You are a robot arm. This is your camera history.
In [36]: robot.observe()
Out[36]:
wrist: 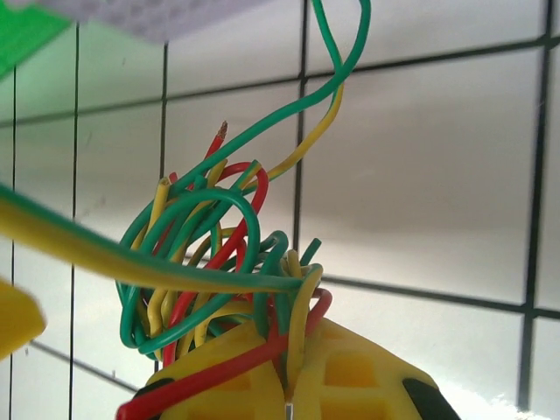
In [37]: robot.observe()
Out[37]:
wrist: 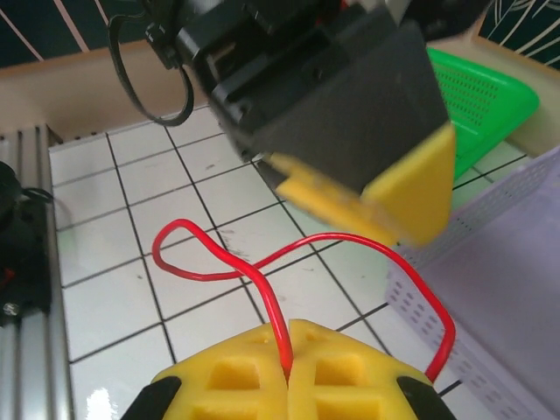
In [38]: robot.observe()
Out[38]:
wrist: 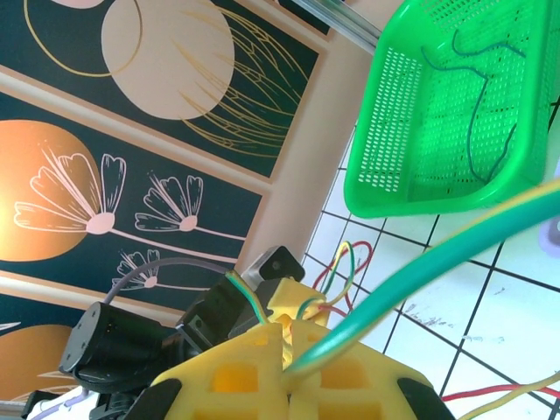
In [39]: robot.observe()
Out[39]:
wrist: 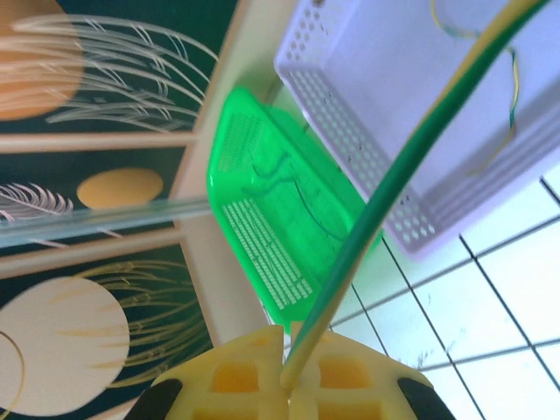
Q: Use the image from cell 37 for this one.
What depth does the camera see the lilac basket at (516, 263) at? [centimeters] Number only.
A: 41.9
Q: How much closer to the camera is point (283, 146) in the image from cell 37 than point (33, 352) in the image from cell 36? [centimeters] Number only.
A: 20.9
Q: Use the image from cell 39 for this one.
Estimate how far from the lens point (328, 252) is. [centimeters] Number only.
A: 57.4
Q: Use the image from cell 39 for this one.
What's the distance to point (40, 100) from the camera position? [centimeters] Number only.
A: 49.4
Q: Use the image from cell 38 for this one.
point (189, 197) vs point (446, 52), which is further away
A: point (189, 197)
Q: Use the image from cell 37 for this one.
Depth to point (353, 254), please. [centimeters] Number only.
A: 43.9
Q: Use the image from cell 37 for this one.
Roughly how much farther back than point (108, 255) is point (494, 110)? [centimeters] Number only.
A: 10.3
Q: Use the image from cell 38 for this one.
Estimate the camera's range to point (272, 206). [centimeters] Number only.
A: 80.7
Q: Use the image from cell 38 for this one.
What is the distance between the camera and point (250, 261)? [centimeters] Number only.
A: 81.1
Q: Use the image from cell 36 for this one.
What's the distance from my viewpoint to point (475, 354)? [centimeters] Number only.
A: 13.8
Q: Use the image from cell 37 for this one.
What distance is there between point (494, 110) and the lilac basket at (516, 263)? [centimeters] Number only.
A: 26.8
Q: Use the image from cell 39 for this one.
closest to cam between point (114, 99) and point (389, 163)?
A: point (389, 163)
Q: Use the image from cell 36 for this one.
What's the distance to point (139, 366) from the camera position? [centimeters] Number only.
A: 23.8
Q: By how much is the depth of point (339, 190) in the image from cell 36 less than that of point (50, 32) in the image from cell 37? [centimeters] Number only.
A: 39.7
